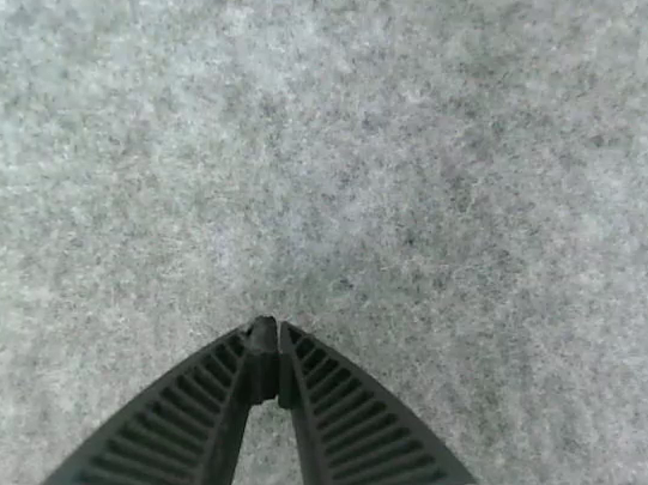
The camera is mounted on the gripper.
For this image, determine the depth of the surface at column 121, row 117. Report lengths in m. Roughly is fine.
0.16 metres.
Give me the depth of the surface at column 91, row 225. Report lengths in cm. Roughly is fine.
15 centimetres.
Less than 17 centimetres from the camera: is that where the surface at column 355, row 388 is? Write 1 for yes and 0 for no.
1
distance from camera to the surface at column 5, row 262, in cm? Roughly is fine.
15 centimetres.
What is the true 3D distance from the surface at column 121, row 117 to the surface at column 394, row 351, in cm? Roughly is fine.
10 centimetres.
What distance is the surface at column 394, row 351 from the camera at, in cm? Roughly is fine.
15 centimetres.
